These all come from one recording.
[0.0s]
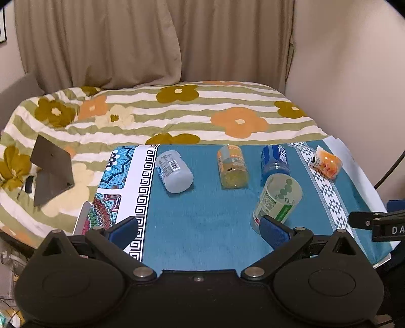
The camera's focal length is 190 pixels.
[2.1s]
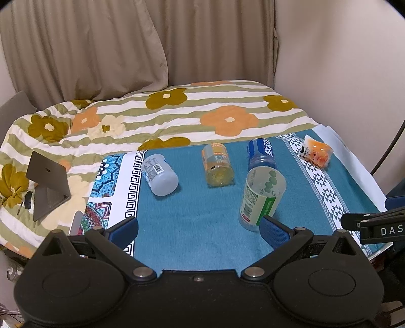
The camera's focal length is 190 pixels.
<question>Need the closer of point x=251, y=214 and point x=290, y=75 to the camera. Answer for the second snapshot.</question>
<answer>Point x=251, y=214.</answer>
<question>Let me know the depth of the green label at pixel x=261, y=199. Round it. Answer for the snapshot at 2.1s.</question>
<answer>0.26 m.</answer>
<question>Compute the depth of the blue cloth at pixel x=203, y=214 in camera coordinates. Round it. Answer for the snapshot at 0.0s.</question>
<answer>0.36 m.</answer>
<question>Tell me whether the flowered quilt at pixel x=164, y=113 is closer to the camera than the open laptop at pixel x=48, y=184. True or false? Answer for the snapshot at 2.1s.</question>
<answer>False.</answer>
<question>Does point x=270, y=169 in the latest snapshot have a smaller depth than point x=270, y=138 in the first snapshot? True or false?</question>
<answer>True.</answer>
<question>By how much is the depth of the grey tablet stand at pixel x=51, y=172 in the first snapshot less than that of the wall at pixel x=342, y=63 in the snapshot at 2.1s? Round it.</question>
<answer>0.09 m.</answer>
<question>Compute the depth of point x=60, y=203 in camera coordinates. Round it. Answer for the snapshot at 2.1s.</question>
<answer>0.59 m.</answer>
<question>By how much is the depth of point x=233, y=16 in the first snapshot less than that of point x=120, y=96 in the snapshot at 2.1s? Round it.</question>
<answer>0.36 m.</answer>
